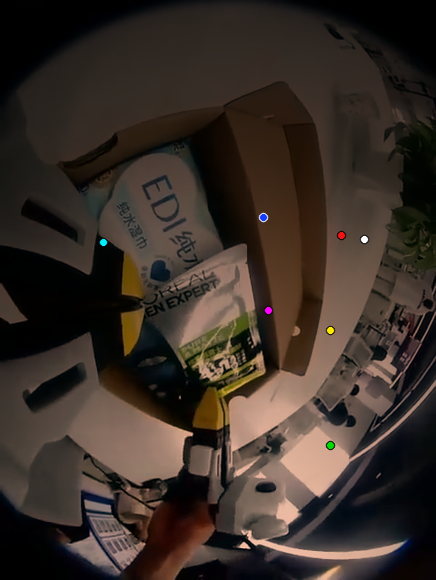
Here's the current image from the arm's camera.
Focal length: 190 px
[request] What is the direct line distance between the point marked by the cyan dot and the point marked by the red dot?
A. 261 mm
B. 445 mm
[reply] B
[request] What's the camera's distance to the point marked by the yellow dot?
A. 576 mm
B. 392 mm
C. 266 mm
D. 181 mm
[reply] A
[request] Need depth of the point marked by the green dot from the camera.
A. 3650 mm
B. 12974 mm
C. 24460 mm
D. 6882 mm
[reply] A
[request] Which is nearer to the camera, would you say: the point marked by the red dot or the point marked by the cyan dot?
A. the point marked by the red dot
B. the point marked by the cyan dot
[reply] B
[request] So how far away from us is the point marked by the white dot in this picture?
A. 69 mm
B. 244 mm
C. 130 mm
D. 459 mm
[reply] D
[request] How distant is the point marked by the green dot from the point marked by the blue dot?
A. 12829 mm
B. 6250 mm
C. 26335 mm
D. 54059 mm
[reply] B
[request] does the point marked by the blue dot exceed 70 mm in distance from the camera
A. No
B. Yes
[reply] B
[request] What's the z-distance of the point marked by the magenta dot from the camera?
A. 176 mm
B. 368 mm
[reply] A
